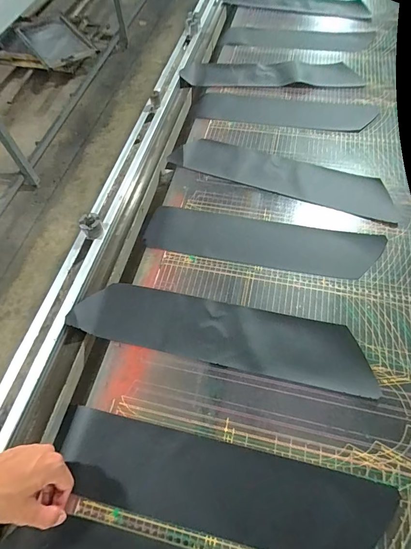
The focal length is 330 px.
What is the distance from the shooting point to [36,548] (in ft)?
1.290

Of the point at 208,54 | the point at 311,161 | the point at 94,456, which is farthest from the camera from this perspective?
the point at 208,54

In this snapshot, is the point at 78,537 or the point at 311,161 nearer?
the point at 78,537

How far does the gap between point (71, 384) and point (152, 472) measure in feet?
0.595

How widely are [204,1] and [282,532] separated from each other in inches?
44.50

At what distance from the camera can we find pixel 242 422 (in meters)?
0.464

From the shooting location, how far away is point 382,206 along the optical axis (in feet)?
2.029

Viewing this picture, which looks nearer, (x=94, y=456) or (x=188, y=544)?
(x=188, y=544)

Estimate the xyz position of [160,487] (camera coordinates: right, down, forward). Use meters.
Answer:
(-0.059, 0.280, 0.433)

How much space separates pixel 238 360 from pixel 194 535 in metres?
0.222

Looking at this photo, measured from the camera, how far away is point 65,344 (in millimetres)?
524

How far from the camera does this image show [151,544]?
402mm

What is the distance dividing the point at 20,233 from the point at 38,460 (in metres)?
1.409

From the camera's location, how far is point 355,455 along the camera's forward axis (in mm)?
436

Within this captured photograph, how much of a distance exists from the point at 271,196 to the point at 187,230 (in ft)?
0.579

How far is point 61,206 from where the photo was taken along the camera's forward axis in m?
1.589

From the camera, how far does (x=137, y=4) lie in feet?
5.861

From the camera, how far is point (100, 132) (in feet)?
5.437

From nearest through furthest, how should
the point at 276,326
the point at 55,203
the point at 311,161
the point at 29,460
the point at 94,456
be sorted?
the point at 29,460 → the point at 94,456 → the point at 276,326 → the point at 311,161 → the point at 55,203

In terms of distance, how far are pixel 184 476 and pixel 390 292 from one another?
1.383 ft

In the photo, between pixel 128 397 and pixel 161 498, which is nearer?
pixel 161 498

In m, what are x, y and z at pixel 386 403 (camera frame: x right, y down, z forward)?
(0.254, 0.181, 0.463)

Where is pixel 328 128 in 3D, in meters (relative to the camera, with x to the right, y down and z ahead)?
(0.269, -0.319, 0.721)
